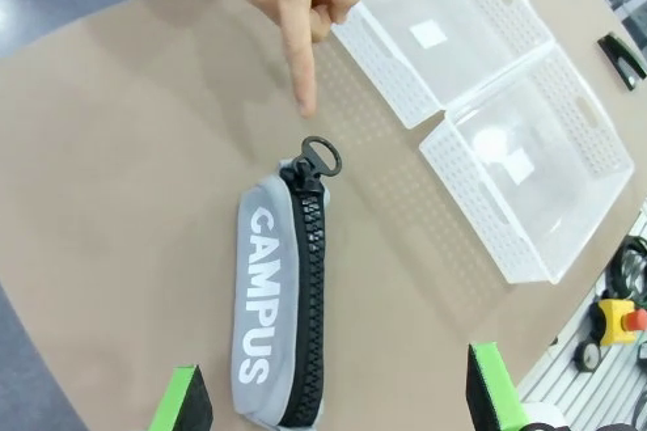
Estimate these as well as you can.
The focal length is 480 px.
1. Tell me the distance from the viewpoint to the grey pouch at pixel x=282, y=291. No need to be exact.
Approx. 37 cm
